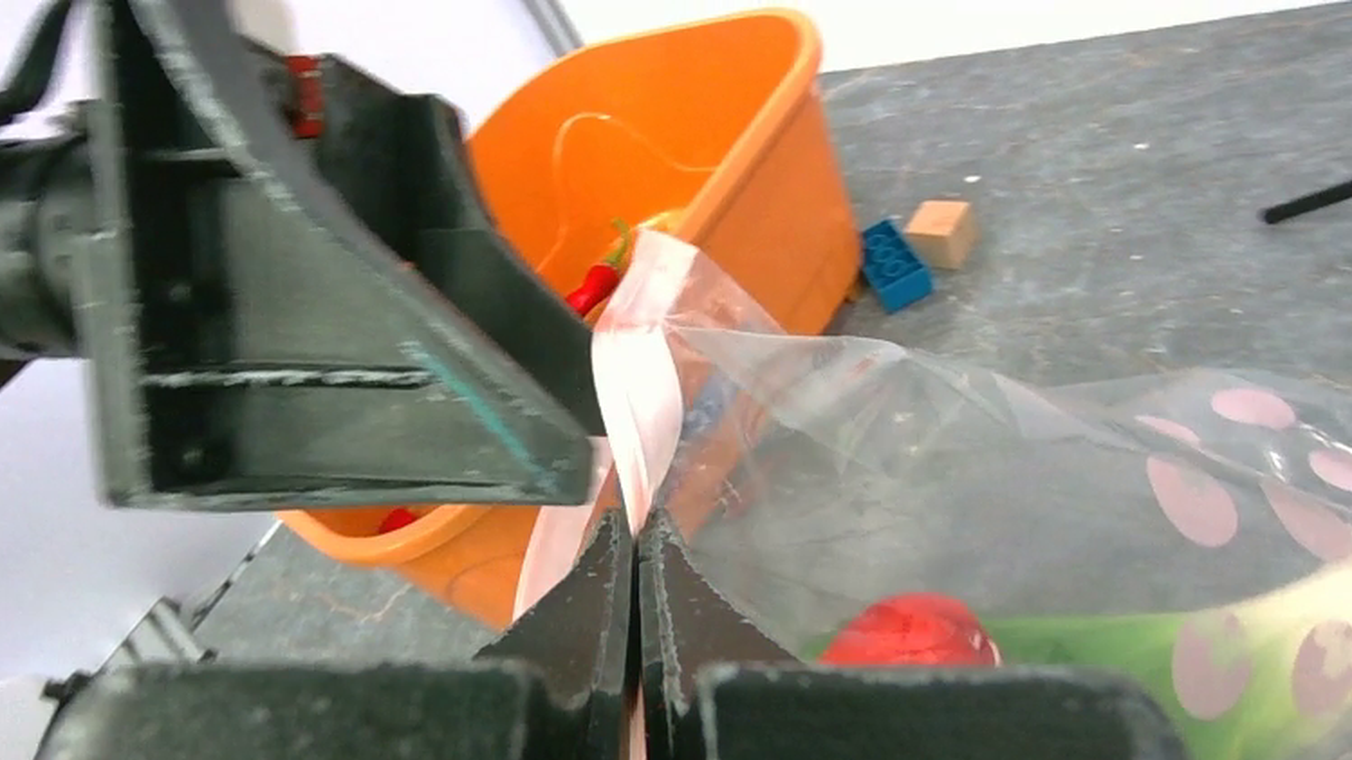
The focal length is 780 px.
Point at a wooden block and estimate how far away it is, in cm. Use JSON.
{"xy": [939, 233], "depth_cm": 46.8}
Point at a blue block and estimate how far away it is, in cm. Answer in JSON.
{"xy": [896, 271], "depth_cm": 48.3}
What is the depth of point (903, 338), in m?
0.47
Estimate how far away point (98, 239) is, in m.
0.13
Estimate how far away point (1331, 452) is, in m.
0.33
